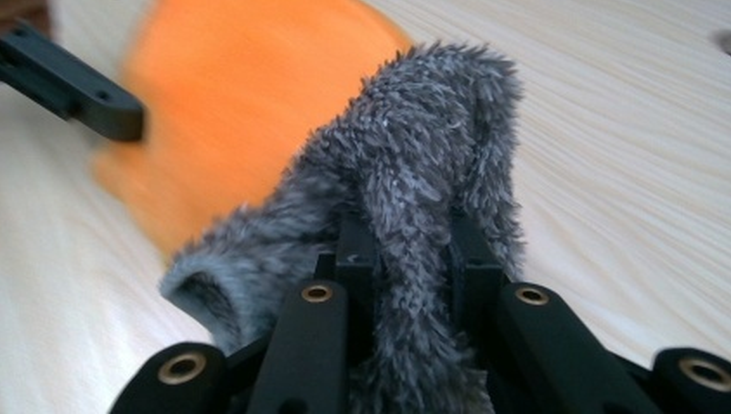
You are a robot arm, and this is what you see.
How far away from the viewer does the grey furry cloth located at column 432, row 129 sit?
Looks like 9.1 cm.
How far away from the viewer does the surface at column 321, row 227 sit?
Looks like 10.2 cm.
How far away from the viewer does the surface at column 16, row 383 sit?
Looks like 15.1 cm.
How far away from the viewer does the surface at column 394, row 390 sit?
Looks like 7.3 cm.
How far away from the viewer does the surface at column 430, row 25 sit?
Looks like 31.4 cm.
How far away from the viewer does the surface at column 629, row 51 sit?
Looks like 29.5 cm.
